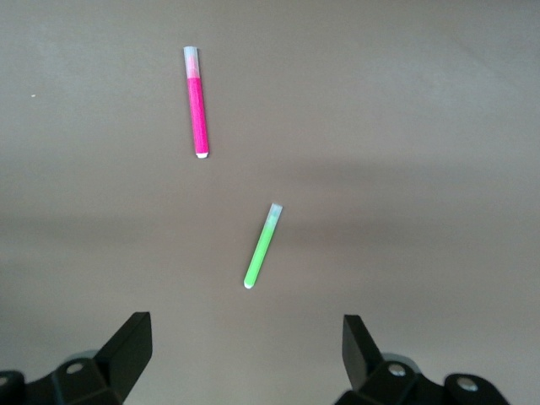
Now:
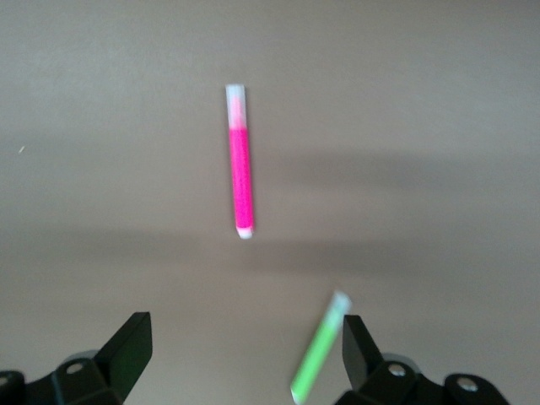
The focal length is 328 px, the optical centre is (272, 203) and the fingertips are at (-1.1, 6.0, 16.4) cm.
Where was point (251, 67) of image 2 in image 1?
[201, 35]
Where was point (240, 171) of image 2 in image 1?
[197, 110]
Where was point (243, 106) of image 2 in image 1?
[197, 62]
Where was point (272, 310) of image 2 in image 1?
[227, 217]
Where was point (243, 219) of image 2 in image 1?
[200, 145]
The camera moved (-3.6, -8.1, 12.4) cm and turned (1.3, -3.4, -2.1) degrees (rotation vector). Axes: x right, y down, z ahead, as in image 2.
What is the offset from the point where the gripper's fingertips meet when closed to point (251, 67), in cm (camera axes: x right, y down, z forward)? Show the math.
In image 1: (201, 35)
Lens distortion: small
Without the rotation = (201, 35) rotated by (-1.3, 3.4, 2.1) degrees = (228, 44)
Shift in x = 228 - 251 = -23 px
Pixels from centre = 228 - 272 = -44 px
Depth = (focal length × move right - pixels from centre × move ahead) / shift = (328 × (-3.6) - (-44) × 12.4) / (-23) = (-1180.8 - (-545.6)) / (-23) = -635.2 / (-23) = 27.6 cm
Right of the camera = (x - centre x) × depth / focal length = (251 - 272) × 27.6 / 328 = -1.8 cm
Down from the camera = (y - centre y) × depth / focal length = (67 - 203) × 27.6 / 328 = -11.4 cm
From the fingertips = (right, down, depth) - fingertips = (-1.8, -11.4, 27.6) - (-1.1, 6.0, 16.4) = (-0.7, -17.4, 11.2) cm
Would closing now pinch that exact spot? no
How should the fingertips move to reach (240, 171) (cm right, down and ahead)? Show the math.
In image 1: (197, 110)
Lens distortion: small
Without the rotation = (197, 110) rotated by (-1.3, 3.4, 2.1) degrees = (221, 117)
Shift in y = 117 - 171 = -54 px
Pixels from centre = 117 - 203 = -86 px
Depth = (focal length × move down - pixels from centre × move ahead) / shift = (328 × (-8.1) - (-86) × 12.4) / (-54) = (-2656.8 - (-1066.4)) / (-54) = -1590.4 / (-54) = 29.5 cm
Right of the camera = (x - centre x) × depth / focal length = (240 - 272) × 29.5 / 328 = -2.9 cm
Down from the camera = (y - centre y) × depth / focal length = (171 - 203) × 29.5 / 328 = -2.9 cm
From the fingertips = (right, down, depth) - fingertips = (-2.9, -2.9, 29.5) - (-1.1, 6.0, 16.4) = (-1.8, -8.9, 13.1) cm
Would closing now pinch that exact spot? no
